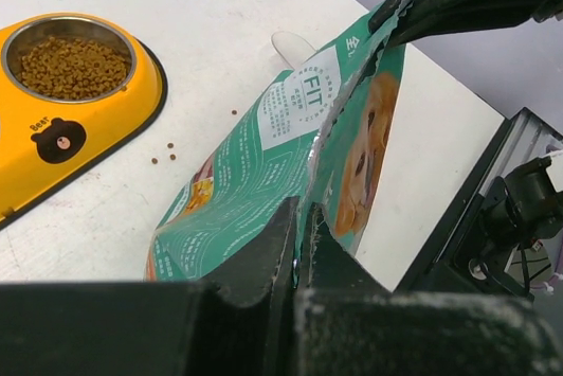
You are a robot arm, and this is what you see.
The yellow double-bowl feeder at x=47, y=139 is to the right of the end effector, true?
no

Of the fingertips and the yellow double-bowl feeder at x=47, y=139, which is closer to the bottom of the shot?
the fingertips

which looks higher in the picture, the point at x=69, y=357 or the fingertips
the fingertips

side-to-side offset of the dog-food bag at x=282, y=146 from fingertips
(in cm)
left: 2.0 cm

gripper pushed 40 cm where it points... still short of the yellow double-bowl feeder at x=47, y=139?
no

